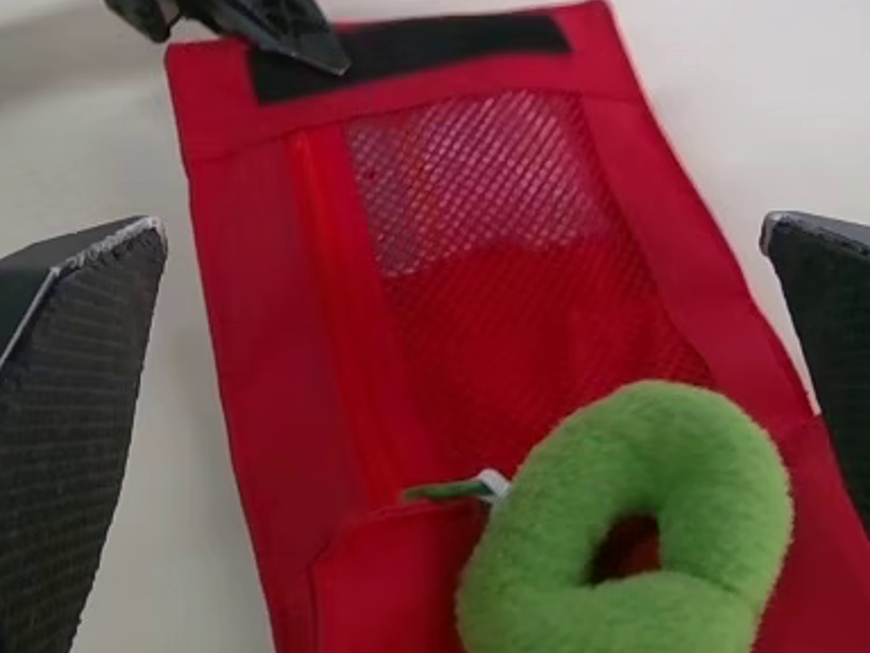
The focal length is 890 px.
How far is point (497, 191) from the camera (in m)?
0.324
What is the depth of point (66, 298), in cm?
7.6
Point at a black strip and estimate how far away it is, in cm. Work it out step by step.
Location: (404, 48)
Endpoints: (251, 76), (555, 24)
Size in pixels = √((555 − 251)² + (76 − 24)²) = 308 px
True size ≈ 13.5 cm
Distance from the camera = focal length × true size ÷ size in pixels = 890 × 13.5 ÷ 308 = 39.0 cm
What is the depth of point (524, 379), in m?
0.269
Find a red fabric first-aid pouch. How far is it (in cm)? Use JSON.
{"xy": [461, 241], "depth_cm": 30.8}
